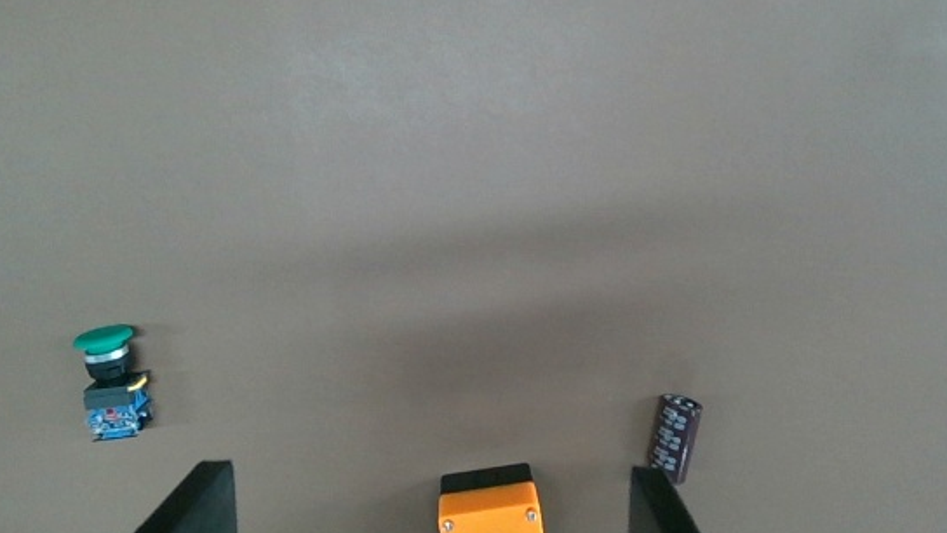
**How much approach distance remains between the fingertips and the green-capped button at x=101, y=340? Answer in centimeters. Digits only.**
30.9

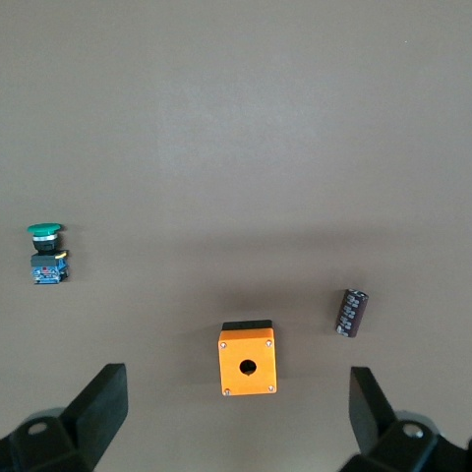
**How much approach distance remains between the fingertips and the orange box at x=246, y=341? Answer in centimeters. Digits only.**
31.4

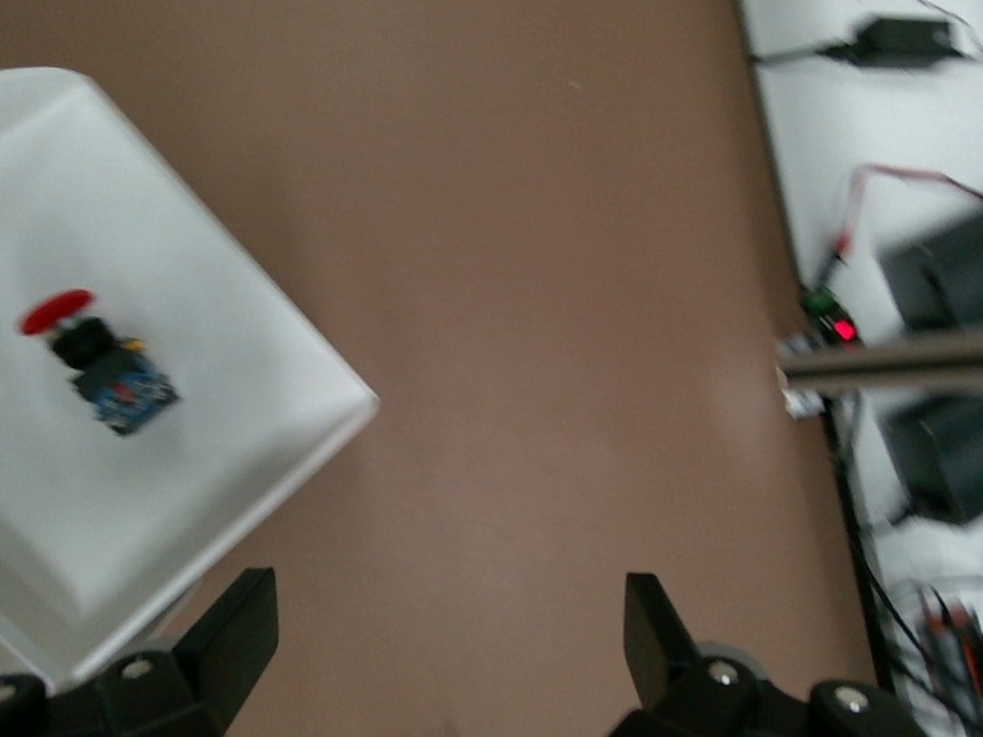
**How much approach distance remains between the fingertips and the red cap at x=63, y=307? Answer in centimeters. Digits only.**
21.0

